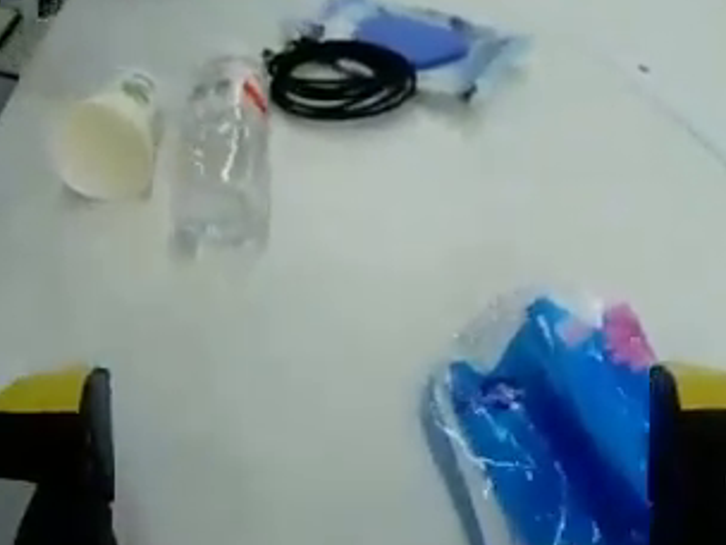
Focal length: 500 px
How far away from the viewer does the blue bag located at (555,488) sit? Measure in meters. 0.177 meters
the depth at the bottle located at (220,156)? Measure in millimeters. 257 millimeters
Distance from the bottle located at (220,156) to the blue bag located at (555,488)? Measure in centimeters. 22.4 centimeters
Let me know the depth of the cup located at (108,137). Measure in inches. 10.6 inches
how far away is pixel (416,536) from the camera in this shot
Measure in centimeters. 18.1 centimeters
